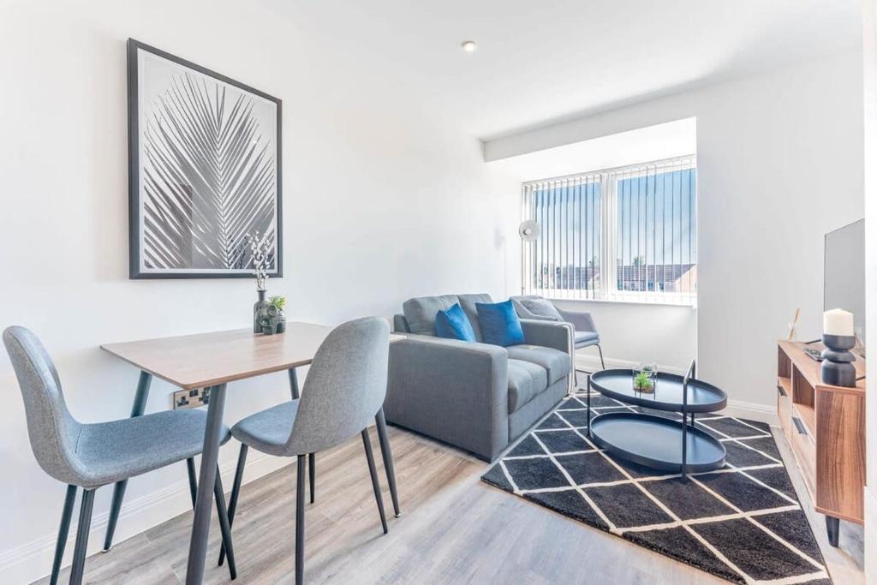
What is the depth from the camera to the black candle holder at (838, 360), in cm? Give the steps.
Edge pixels: (839, 335), (839, 386)
Actual span across the view: about 20.8 cm
Apparent span = 386 - 335 = 51 px
Focal length: about 380 px
Depth = focal length * actual span / apparent span = 380 * 20.8 / 51 = 155.0 cm
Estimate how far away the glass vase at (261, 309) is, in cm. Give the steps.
Edge pixels: (261, 290), (258, 334)
Actual span across the view: about 21.4 cm
Apparent span = sqrt((261 - 258)^2 + (334 - 290)^2) = 44 px
Depth = focal length * actual span / apparent span = 380 * 21.4 / 44 = 184.8 cm
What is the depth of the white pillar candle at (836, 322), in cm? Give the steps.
Edge pixels: (823, 322), (853, 322)
Actual span across the view: about 12.8 cm
Apparent span = 853 - 823 = 30 px
Depth = focal length * actual span / apparent span = 380 * 12.8 / 30 = 162.1 cm
